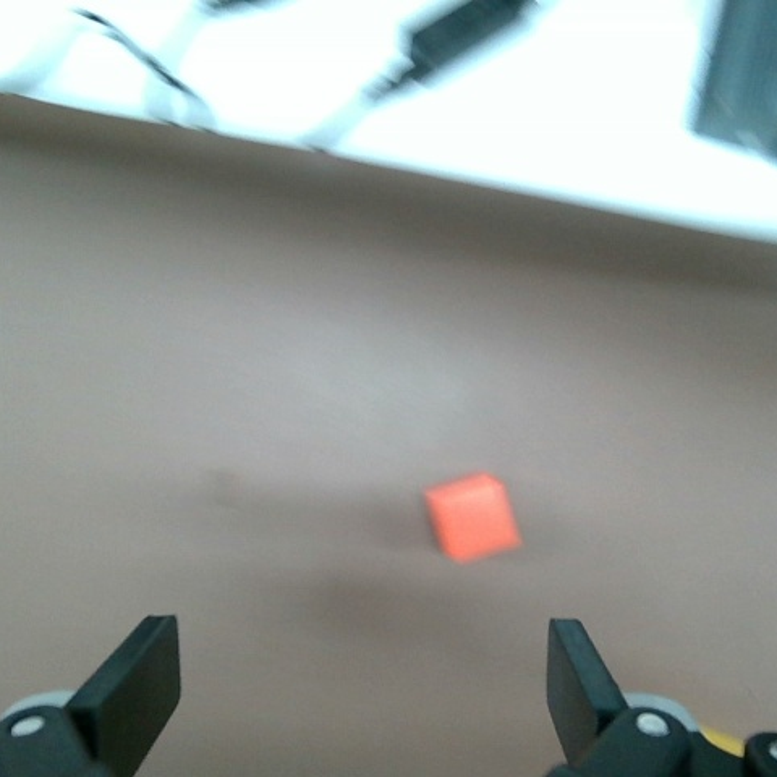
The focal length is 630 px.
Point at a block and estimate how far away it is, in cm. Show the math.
Location: (470, 509)
Edges: (460, 479), (484, 556)
Size in pixels = √((484 - 460)² + (556 - 479)²) = 81 px
Physical size ≈ 5.9 cm
Distance from the camera = focal length × physical size / size in pixels = 630 × 5.9 / 81 = 45.9 cm
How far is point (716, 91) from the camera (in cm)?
49.2
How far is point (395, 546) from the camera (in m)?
0.497
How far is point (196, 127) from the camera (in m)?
0.504
